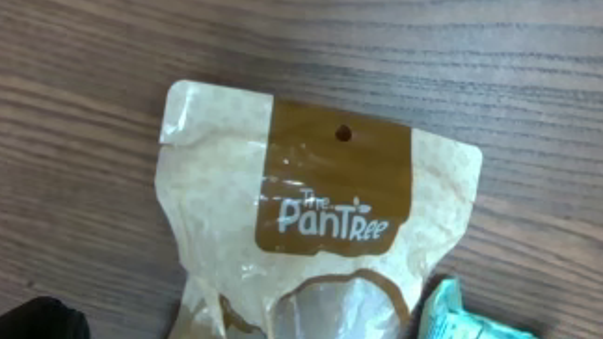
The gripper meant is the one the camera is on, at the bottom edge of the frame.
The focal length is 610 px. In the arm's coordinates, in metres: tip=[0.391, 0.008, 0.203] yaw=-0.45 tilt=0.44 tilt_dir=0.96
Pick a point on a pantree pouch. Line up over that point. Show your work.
Pantree pouch: at (317, 196)
Going straight down, the gripper lands at: (335, 194)
Gap right in the image ≈ -0.008 m
Gap up in the image ≈ 0.000 m
Image right, in the arm's axes = (cos(yaw), sin(yaw)) = (cos(-0.45), sin(-0.45)) = (0.900, -0.435)
Image up, in the arm's axes = (-sin(yaw), cos(yaw)) = (0.435, 0.900)
Move = gap right × image right + gap up × image up = -0.008 × (0.900, -0.435) + 0.000 × (0.435, 0.900) = (-0.007, 0.003) m
Goal = tip + move = (0.391, 0.008) + (-0.007, 0.003) = (0.384, 0.011) m
Length of the move = √((-0.007)² + 0.003²) = 0.008 m
Already lined up (within 0.02 m)? 0.008 < 0.02, so yes
